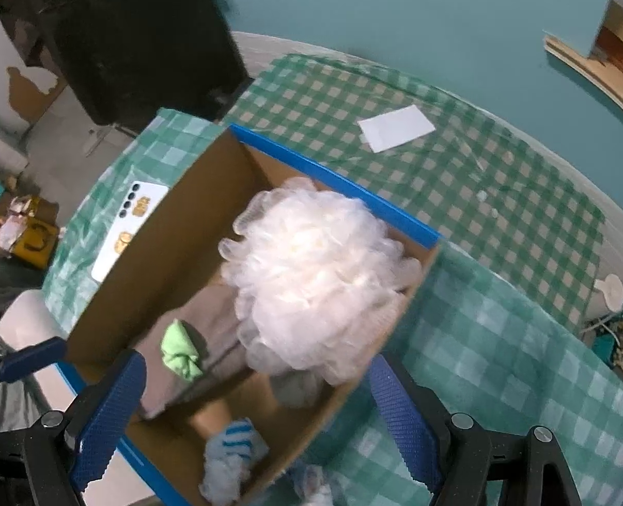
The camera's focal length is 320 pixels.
Find the white paper. Give the pixel, then the depth in centimetres. Return JSON. Answer: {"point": [395, 128], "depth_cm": 79.2}
Locate a white-and-blue sock with one point. Return JSON. Answer: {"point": [231, 458]}
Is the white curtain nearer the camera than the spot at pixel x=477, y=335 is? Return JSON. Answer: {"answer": null}
distance camera the cardboard box near x=148, y=266
(Unit: centimetres) Return JSON. Answer: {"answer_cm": 29.3}
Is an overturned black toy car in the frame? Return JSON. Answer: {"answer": false}
